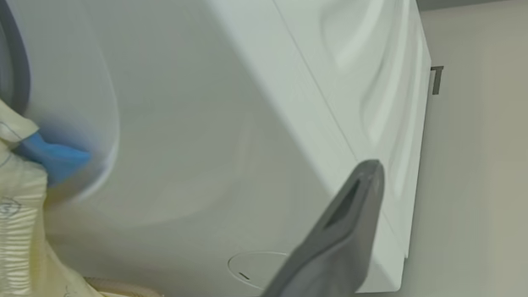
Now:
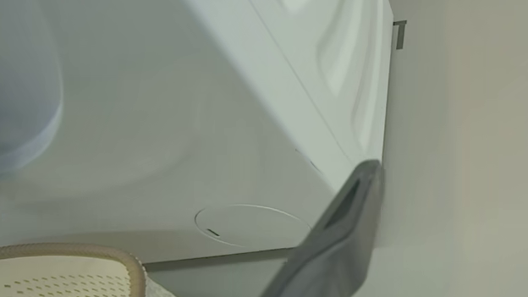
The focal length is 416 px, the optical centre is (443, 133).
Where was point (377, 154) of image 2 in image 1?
[410, 204]
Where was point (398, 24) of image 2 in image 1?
[435, 69]
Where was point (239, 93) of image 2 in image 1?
[287, 149]
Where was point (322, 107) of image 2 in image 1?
[363, 159]
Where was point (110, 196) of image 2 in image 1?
[149, 235]
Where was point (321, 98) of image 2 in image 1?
[362, 150]
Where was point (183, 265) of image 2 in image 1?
out of view
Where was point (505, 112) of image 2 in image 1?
out of view
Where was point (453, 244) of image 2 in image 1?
out of view
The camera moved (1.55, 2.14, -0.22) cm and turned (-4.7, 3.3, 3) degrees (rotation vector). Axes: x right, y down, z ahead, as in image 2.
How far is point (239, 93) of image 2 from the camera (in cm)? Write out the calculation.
Match in image 1: (287, 149)
Lens distortion: small
With the camera's turn undone = (287, 149) rotated by (4.7, -3.3, -3) degrees = (259, 124)
Parallax in y = 124 - 93 = 31 px
Pixels from centre = 124 - 133 = -9 px
Depth = (focal length * move down - pixels from centre * move ahead) / parallax = (416 * 2.14 - (-9) * (-0.22)) / 31 = (890.24 - 1.98) / 31 = 888.26 / 31 = 28.7 cm
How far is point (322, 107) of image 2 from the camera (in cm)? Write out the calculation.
Match in image 1: (363, 159)
Lens distortion: small
With the camera's turn undone = (363, 159) rotated by (4.7, -3.3, -3) degrees = (339, 130)
Parallax in y = 130 - 107 = 23 px
Pixels from centre = 130 - 133 = -3 px
Depth = (focal length * move down - pixels from centre * move ahead) / parallax = (416 * 2.14 - (-3) * (-0.22)) / 23 = (890.24 - 0.66) / 23 = 889.58 / 23 = 38.7 cm
